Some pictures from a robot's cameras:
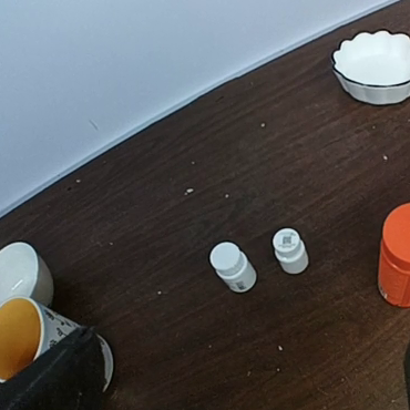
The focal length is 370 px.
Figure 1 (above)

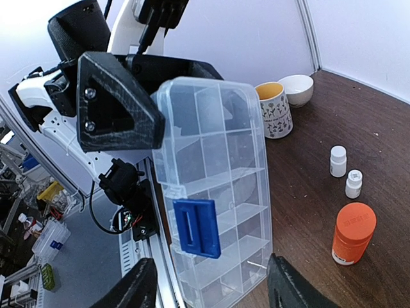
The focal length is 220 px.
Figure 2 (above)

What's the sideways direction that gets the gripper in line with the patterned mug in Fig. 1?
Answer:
left
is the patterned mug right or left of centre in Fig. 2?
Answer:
right
